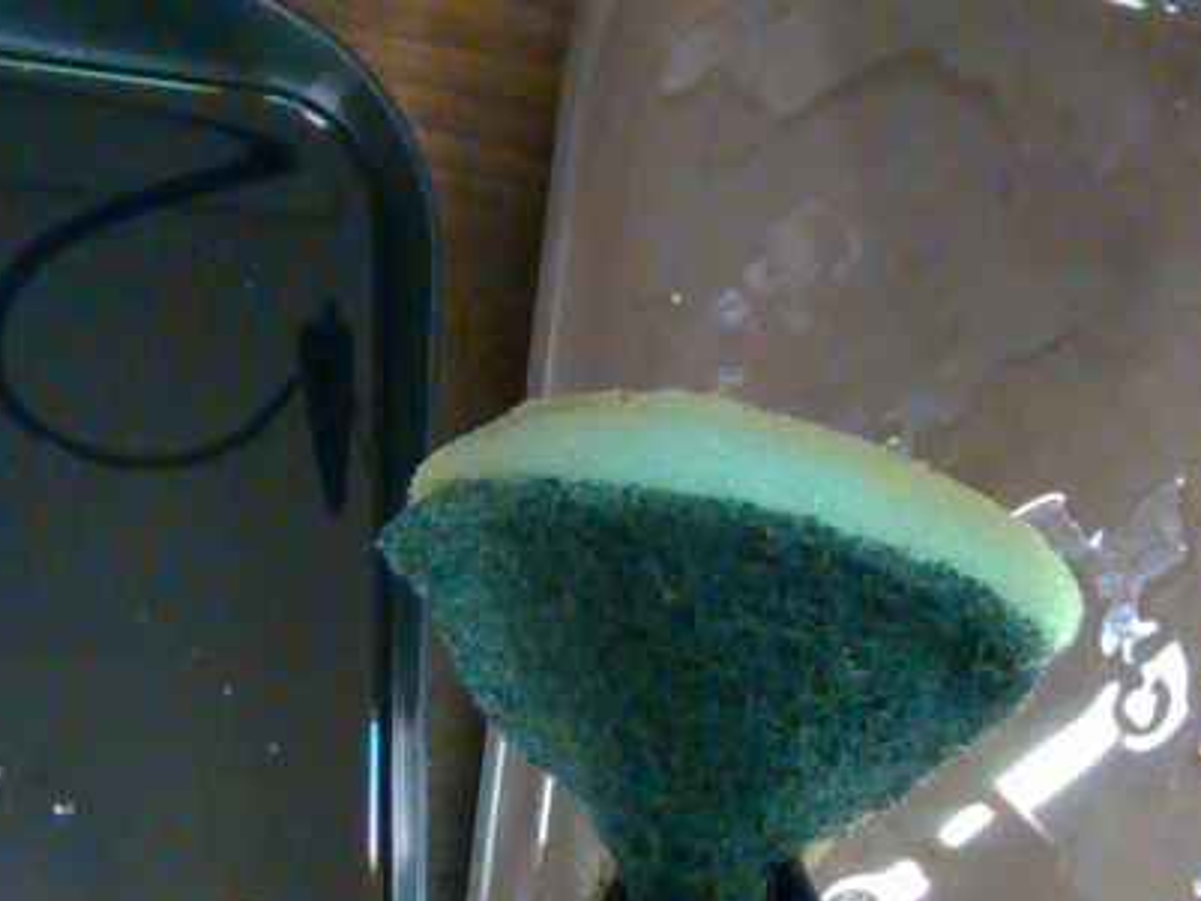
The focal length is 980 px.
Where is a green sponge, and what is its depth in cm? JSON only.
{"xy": [750, 615], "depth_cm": 7.1}
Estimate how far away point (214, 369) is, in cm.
14.7
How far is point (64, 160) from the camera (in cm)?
13.3
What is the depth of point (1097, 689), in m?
0.21
